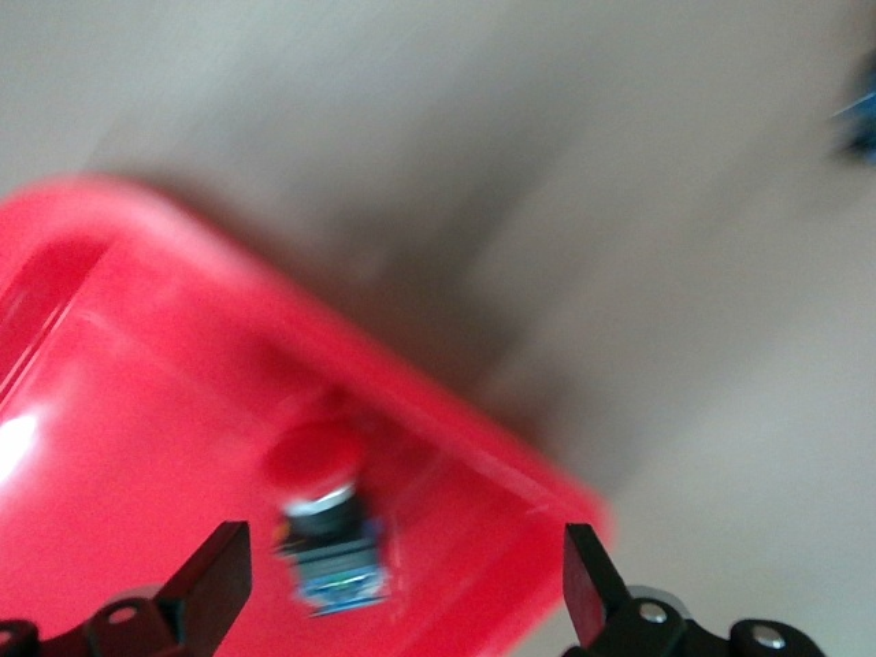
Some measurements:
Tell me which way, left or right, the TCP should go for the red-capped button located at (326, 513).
left
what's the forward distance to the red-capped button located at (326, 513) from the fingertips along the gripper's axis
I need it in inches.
2.0 inches
